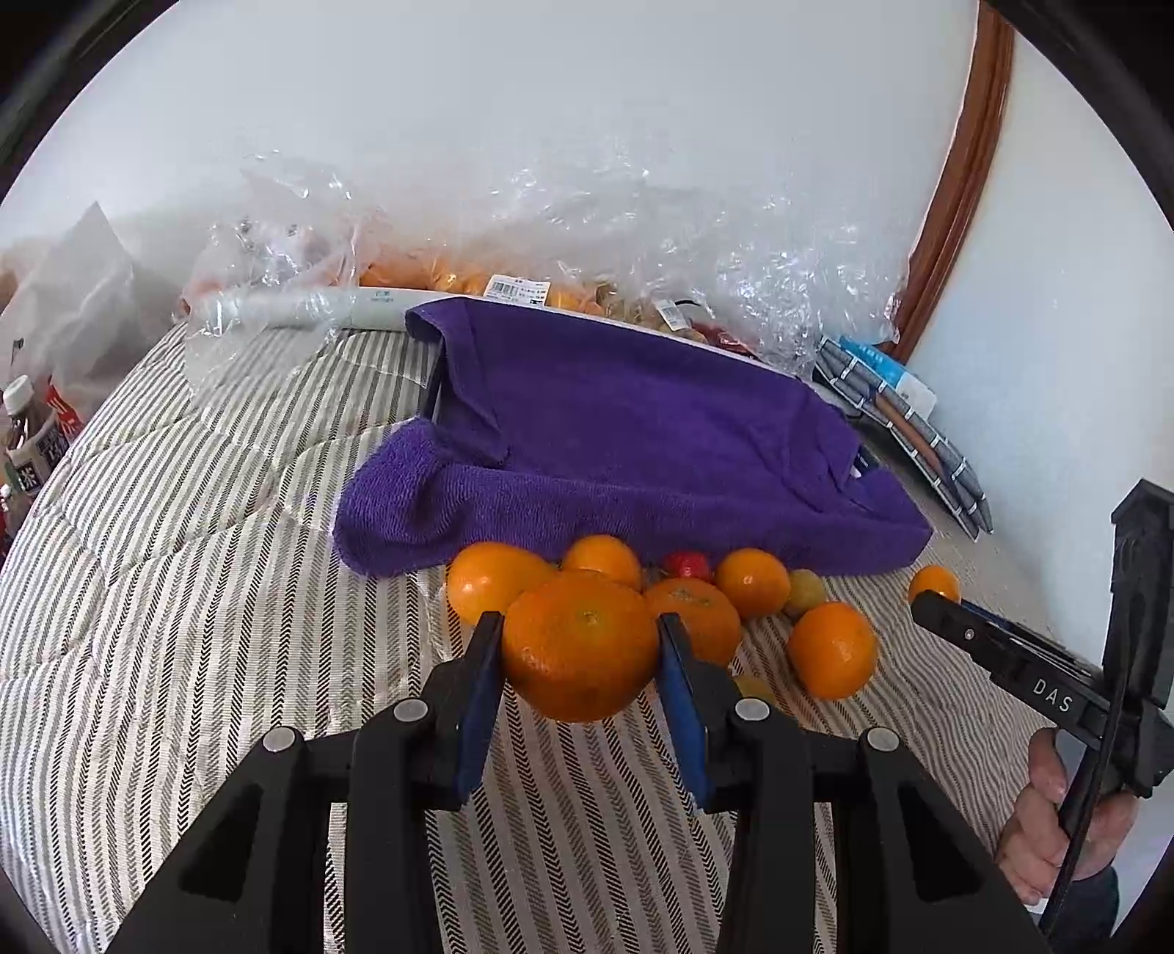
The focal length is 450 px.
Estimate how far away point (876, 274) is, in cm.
34.0
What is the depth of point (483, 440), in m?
0.225
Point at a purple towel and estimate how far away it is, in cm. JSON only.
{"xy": [569, 428], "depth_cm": 26.1}
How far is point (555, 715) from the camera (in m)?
0.102
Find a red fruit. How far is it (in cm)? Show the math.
Position in the image: (690, 564)
Opposite edges: (663, 561), (710, 567)
Size in pixels = sqrt((710 - 663)^2 + (567 - 561)^2) = 47 px
Physical size ≈ 2.0 cm
Distance = focal length * physical size / size in pixels = 450 * 2.0 / 47 = 19.1 cm
